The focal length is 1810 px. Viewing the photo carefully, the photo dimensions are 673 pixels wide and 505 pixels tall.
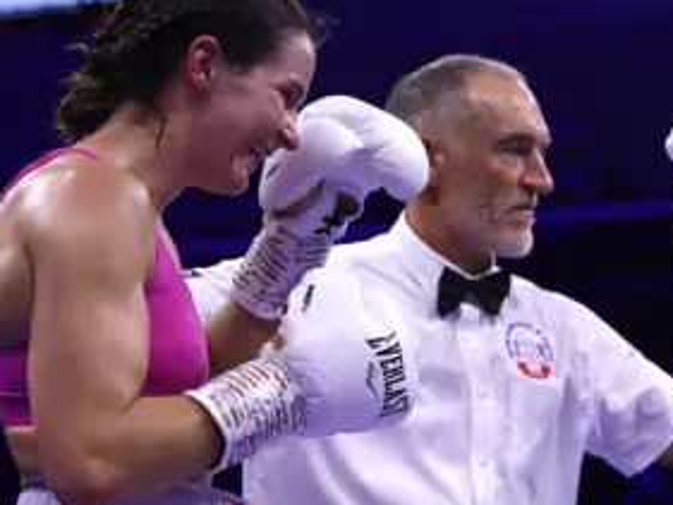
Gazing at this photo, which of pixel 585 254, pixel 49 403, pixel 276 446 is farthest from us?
pixel 585 254

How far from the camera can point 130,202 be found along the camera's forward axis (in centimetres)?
189

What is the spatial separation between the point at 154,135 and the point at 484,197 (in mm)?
1147

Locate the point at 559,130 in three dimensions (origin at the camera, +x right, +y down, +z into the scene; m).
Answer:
(1.32, -0.73, 10.70)

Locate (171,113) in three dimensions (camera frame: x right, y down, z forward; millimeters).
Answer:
(-184, -155, 2043)

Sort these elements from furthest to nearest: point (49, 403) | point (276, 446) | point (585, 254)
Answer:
1. point (585, 254)
2. point (276, 446)
3. point (49, 403)

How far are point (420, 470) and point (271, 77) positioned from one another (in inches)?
38.8

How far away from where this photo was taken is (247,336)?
2263mm

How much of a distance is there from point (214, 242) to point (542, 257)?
5.84 ft

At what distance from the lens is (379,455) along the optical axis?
2.86 metres

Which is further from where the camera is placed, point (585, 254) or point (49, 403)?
point (585, 254)

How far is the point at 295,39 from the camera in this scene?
82.4 inches

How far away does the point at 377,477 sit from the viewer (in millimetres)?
2835

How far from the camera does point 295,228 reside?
224 centimetres

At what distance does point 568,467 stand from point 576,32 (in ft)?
21.8

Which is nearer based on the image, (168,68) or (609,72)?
(168,68)

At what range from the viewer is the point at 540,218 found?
31.7ft

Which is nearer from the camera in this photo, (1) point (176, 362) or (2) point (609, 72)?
(1) point (176, 362)

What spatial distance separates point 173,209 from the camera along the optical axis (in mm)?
10368

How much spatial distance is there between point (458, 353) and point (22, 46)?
719 cm

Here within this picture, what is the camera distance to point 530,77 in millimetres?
10211

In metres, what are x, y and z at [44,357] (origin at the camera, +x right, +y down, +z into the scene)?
(-0.28, 0.10, 1.79)

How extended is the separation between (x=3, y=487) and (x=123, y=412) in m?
9.40
